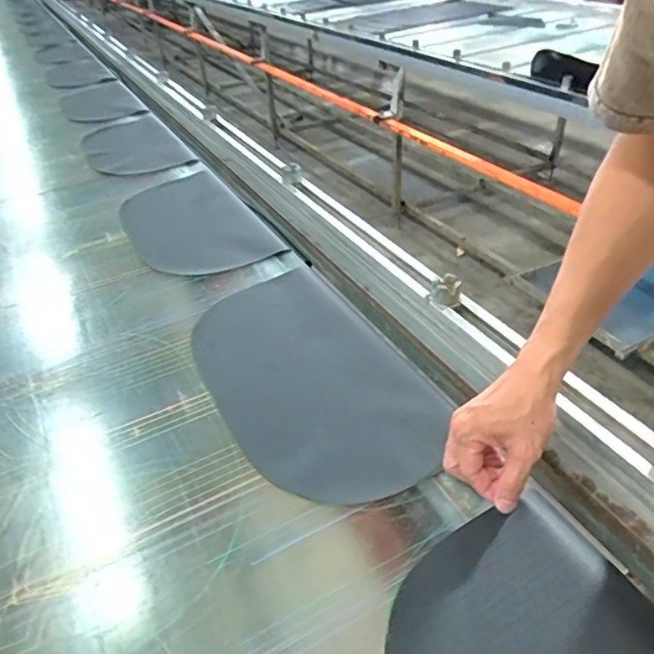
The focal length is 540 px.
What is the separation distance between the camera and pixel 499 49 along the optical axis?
203.7 cm

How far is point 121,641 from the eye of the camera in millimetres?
442

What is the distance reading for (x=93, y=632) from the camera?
449 millimetres

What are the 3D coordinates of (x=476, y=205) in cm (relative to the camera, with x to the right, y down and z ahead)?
(76.4, -62.2, 277.4)

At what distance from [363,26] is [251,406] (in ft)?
7.394

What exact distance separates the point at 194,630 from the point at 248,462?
171mm

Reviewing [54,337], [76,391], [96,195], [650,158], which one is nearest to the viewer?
[650,158]

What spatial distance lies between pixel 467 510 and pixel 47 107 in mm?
1883

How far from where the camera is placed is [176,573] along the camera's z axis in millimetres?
483

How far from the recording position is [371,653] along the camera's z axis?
41.9 centimetres

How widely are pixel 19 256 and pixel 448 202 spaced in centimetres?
211.8

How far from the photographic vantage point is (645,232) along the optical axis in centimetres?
43.9

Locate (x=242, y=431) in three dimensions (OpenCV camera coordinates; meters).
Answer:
(-0.096, 0.118, 0.616)

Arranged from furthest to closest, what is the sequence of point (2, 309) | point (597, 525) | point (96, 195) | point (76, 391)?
point (96, 195) > point (2, 309) > point (76, 391) > point (597, 525)

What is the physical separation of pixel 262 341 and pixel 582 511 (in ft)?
1.402

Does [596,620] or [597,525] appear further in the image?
[597,525]

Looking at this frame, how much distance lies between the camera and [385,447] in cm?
58.5

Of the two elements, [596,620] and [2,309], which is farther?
[2,309]

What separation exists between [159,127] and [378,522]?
1.398m

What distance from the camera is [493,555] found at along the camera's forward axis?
18.59 inches

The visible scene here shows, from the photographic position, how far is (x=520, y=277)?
1959 mm

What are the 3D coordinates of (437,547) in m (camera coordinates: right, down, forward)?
(0.098, 0.195, 0.482)

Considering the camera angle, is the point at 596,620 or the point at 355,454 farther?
the point at 355,454
